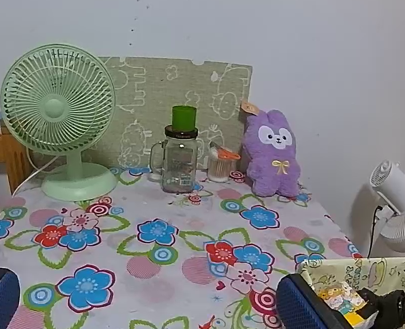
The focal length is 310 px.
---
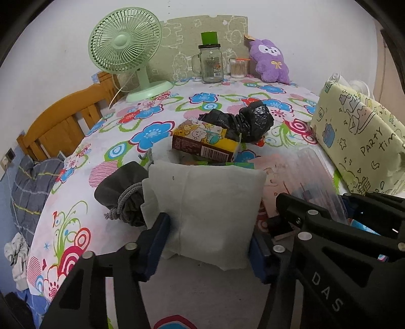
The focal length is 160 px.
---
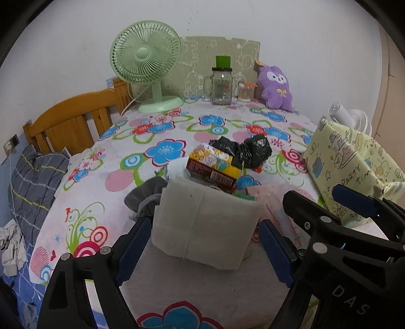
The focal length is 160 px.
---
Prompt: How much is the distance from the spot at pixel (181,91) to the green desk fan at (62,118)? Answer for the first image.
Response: 33.2 centimetres.

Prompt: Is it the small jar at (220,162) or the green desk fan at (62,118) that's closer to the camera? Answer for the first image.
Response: The green desk fan.

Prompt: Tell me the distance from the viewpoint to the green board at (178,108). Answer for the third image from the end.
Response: 64.0 centimetres.

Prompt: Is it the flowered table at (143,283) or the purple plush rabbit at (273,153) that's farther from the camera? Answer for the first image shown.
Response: The purple plush rabbit.

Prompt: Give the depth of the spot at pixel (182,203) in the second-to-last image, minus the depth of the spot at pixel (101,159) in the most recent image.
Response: -18.3 centimetres.

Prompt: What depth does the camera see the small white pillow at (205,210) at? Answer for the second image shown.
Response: 9.3 centimetres.

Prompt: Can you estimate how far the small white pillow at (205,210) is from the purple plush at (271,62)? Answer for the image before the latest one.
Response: 57.5 centimetres.

